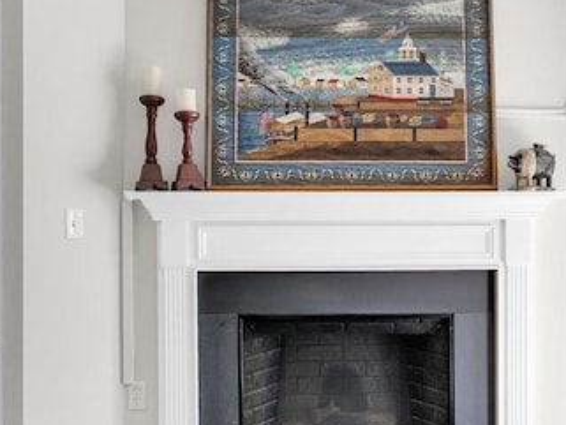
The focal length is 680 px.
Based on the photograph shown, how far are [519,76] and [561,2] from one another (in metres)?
0.36

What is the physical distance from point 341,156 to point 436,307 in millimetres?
747

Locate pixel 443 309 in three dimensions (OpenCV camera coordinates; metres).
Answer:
(0.67, 0.41, 2.79)

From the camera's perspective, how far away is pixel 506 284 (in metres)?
2.75

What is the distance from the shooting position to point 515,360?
274 cm

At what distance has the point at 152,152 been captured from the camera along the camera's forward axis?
2704mm

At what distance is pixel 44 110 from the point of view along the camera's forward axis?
263 cm

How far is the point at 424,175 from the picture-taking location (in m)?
2.78

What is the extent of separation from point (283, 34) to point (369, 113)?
0.49 metres

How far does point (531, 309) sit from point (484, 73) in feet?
3.32

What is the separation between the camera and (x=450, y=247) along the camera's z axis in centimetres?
275

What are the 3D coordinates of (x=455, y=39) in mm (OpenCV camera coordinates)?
(729, -728, 2809)

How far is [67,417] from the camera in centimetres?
269

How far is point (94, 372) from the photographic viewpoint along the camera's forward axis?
9.03 ft

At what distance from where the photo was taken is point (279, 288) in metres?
2.78

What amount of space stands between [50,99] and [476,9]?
1.77 m

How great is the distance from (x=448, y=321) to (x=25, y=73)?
1938 mm

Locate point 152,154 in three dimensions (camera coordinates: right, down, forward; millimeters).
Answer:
(-511, -229, 2704)
